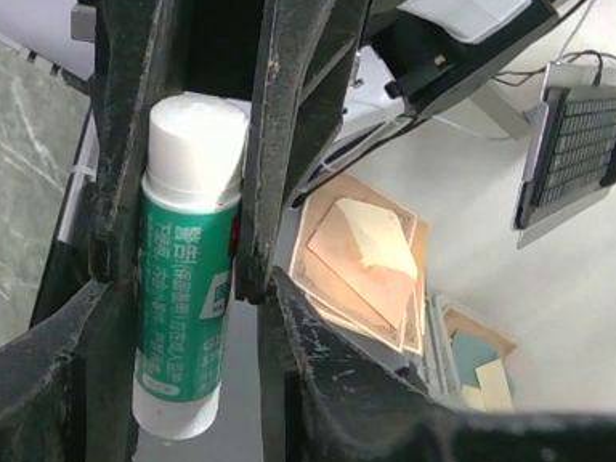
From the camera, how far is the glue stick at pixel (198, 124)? The glue stick at pixel (198, 124) sits about 11.2 cm away.
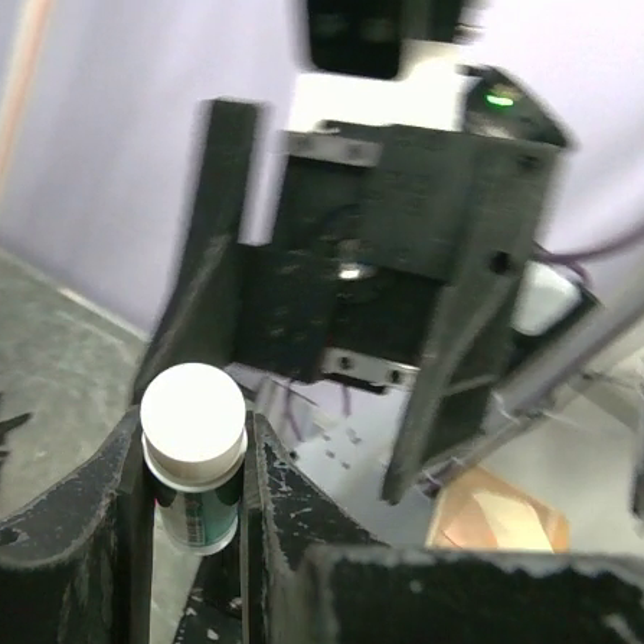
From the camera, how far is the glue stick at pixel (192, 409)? The glue stick at pixel (192, 409) sits about 10.5 cm away.
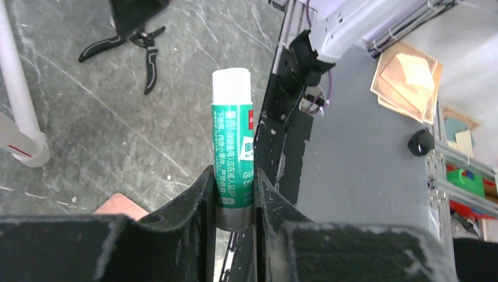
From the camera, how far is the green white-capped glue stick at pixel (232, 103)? The green white-capped glue stick at pixel (232, 103) sits about 10.9 cm away.
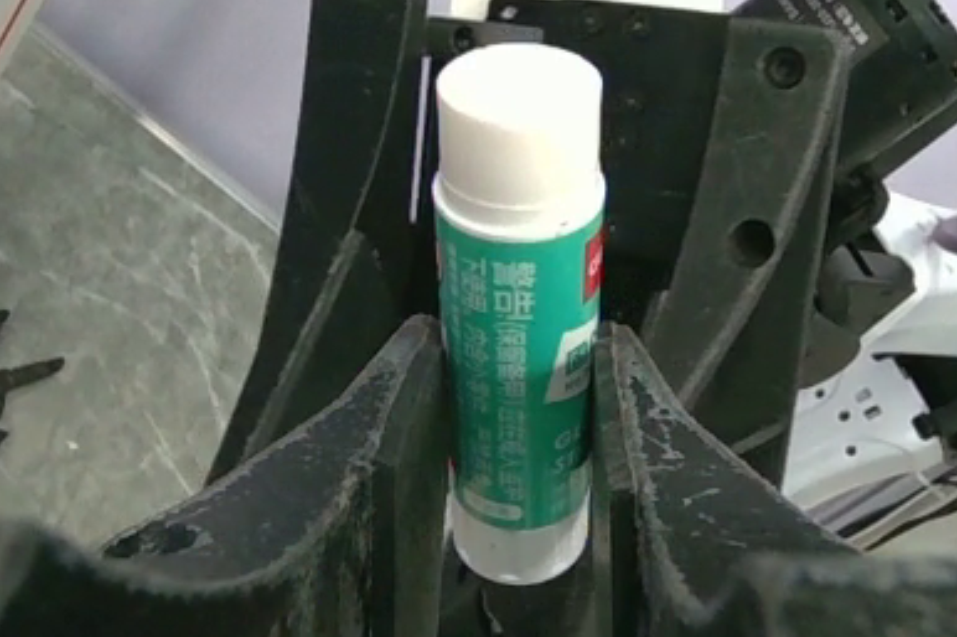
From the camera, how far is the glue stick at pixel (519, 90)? The glue stick at pixel (519, 90) sits about 11.3 cm away.
